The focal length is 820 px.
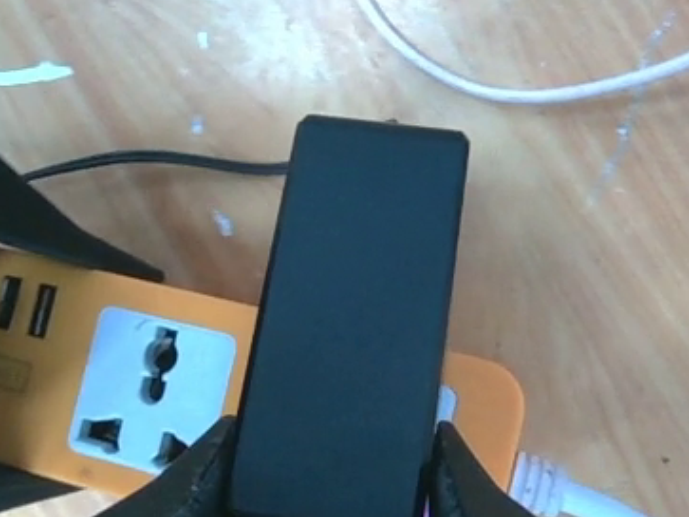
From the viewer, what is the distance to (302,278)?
12.9 centimetres

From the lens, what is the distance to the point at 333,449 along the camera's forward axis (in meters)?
0.119

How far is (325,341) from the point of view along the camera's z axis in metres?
0.125

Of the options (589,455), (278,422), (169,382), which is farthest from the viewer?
(589,455)

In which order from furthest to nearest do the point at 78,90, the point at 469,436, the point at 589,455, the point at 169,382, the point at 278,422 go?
the point at 78,90
the point at 589,455
the point at 169,382
the point at 469,436
the point at 278,422

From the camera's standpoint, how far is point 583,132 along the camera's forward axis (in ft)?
0.622

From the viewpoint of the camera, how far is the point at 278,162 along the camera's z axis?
0.680 ft

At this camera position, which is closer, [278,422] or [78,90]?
[278,422]

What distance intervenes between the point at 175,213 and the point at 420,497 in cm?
12.8

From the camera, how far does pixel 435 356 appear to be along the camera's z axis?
0.123 m

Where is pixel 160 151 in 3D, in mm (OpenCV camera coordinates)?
(-48, -28, 219)

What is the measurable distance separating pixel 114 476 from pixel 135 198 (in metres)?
0.078

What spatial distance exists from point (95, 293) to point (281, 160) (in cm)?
5.8

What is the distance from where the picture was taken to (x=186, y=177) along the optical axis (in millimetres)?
219

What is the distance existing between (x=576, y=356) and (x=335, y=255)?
9.3cm

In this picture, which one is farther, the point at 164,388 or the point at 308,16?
the point at 308,16

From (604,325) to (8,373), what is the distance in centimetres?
14.0

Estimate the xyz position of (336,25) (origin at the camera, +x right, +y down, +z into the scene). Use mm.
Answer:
(-2, -56, 202)

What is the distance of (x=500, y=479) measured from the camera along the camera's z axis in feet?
0.513

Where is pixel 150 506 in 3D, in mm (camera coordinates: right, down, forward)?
(-24, 30, 99)

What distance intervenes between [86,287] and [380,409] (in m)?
0.092

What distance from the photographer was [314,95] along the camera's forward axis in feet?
0.677

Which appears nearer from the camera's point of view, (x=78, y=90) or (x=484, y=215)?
(x=484, y=215)
